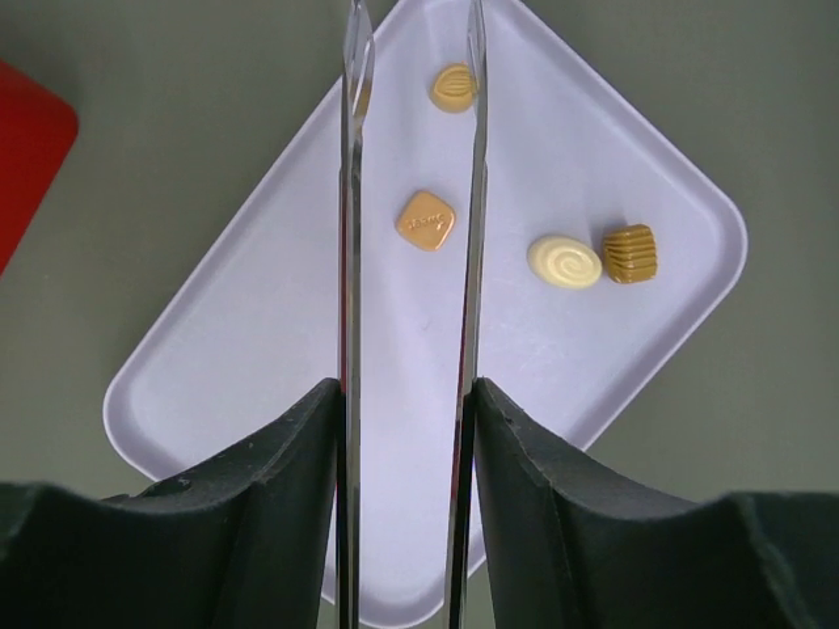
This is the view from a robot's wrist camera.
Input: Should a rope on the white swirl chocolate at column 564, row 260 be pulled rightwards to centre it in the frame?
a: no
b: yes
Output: a
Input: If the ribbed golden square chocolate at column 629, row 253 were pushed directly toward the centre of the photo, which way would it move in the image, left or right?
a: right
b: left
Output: b
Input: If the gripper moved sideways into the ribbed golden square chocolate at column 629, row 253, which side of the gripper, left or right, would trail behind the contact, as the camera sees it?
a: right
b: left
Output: b
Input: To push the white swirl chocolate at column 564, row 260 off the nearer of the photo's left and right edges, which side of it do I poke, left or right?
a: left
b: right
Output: a
